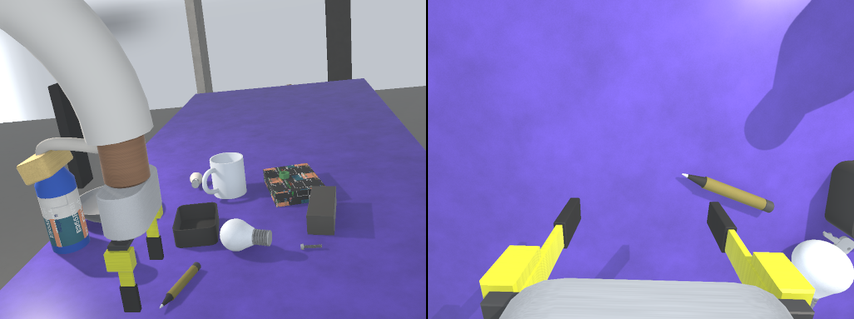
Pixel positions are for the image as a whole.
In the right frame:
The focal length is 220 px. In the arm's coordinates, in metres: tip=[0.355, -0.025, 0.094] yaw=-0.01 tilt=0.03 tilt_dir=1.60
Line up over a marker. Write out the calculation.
Marker: at (732, 193)
Going straight down, the gripper lands at: (643, 175)
Error right in the picture ≈ 0.092 m
Error up in the picture ≈ -0.012 m
Picture right, in the arm's axes = (cos(yaw), sin(yaw)) = (cos(-0.01), sin(-0.01)) = (1.000, -0.010)
Picture up, in the arm's axes = (-sin(yaw), cos(yaw)) = (0.010, 1.000)
Move = error right × picture right + error up × picture up = 0.092 × (1.000, -0.010) + (-0.012) × (0.010, 1.000) = (0.092, -0.013) m
Target = tip + move = (0.355, -0.025) + (0.092, -0.013) = (0.447, -0.038) m
Length of the move = √(0.092² + (-0.013)²) = 0.093 m
Lined up before the move (within 0.02 m)? 0.093 ≥ 0.02, so no
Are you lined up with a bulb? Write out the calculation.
Bulb: at (823, 268)
Going straight down, the gripper lands at: (643, 175)
Error right in the picture ≈ 0.178 m
Error up in the picture ≈ -0.075 m
Picture right, in the arm's axes = (cos(yaw), sin(yaw)) = (cos(-0.01), sin(-0.01)) = (1.000, -0.010)
Picture up, in the arm's axes = (-sin(yaw), cos(yaw)) = (0.010, 1.000)
Move = error right × picture right + error up × picture up = 0.178 × (1.000, -0.010) + (-0.075) × (0.010, 1.000) = (0.177, -0.077) m
Target = tip + move = (0.355, -0.025) + (0.177, -0.077) = (0.532, -0.102) m
Length of the move = √(0.177² + (-0.077)²) = 0.193 m
Lined up (within 0.02 m)? 0.193 ≥ 0.02, so no
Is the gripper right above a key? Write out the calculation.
Key: at (840, 242)
Going straight down, the gripper lands at: (643, 175)
Error right in the picture ≈ 0.230 m
Error up in the picture ≈ -0.074 m
Picture right, in the arm's axes = (cos(yaw), sin(yaw)) = (cos(-0.01), sin(-0.01)) = (1.000, -0.010)
Picture up, in the arm's axes = (-sin(yaw), cos(yaw)) = (0.010, 1.000)
Move = error right × picture right + error up × picture up = 0.230 × (1.000, -0.010) + (-0.074) × (0.010, 1.000) = (0.229, -0.076) m
Target = tip + move = (0.355, -0.025) + (0.229, -0.076) = (0.584, -0.101) m
Length of the move = √(0.229² + (-0.076)²) = 0.241 m
Lined up (within 0.02 m)? 0.241 ≥ 0.02, so no
